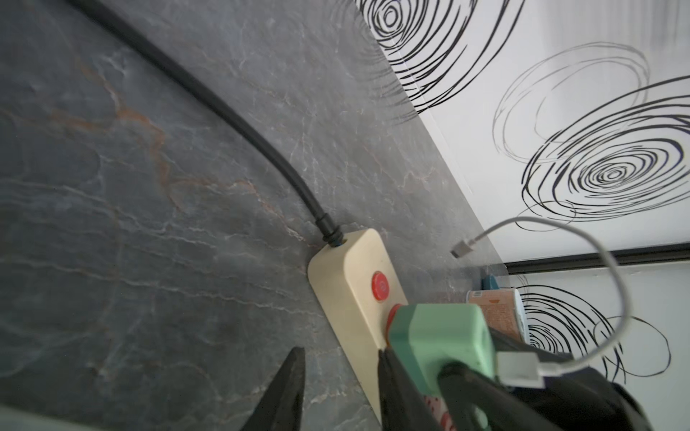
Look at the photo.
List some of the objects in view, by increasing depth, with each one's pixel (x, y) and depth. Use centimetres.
- green power adapter: [425, 338], 11.7 cm
- white power strip: [355, 283], 12.9 cm

